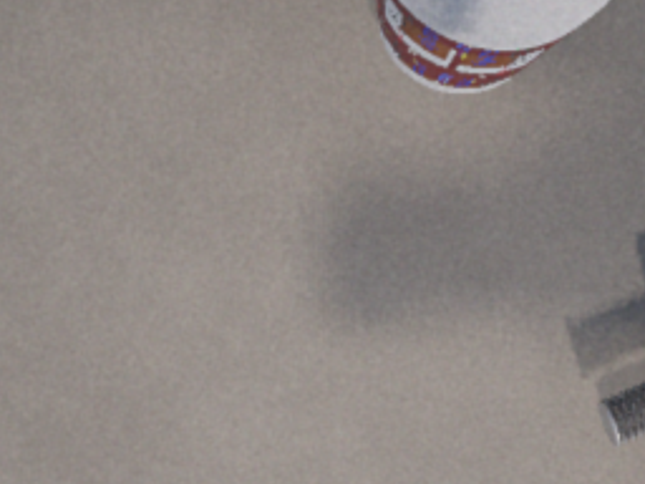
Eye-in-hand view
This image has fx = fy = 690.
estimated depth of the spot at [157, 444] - 11 inches
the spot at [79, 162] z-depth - 10 inches
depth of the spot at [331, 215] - 10 inches
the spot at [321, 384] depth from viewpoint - 10 inches
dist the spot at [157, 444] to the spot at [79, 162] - 5 inches
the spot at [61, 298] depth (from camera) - 11 inches
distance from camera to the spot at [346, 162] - 10 inches
